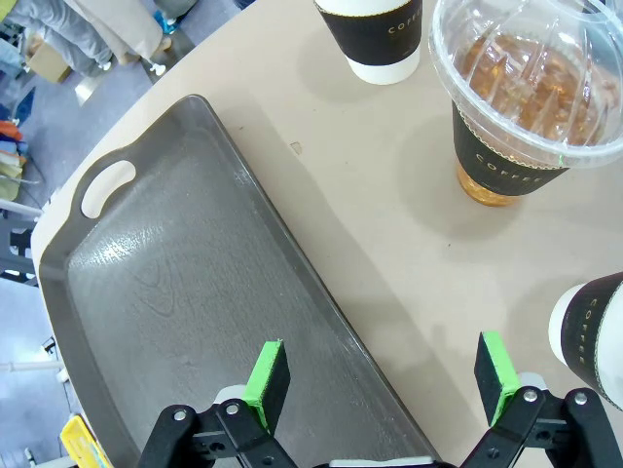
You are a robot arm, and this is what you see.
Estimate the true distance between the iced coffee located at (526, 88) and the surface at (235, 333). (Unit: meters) 0.255 m.
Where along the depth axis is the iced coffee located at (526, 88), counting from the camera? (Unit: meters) 0.098 m.
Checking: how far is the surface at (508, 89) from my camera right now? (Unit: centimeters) 10.1 cm.
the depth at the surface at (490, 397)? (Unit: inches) 4.0 in.
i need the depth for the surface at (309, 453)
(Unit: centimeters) 23.7 cm.
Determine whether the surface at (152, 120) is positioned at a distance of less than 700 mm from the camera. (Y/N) Y.
